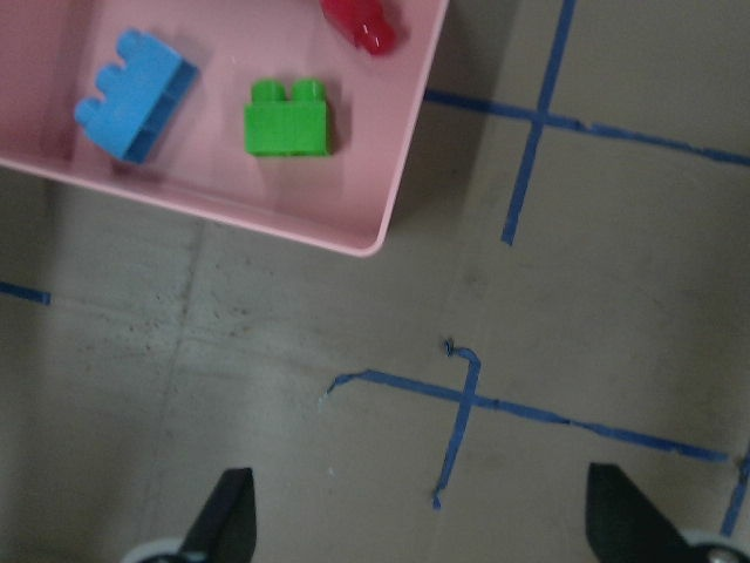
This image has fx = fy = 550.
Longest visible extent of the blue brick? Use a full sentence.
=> The longest side of the blue brick is approximately 9.3 cm.
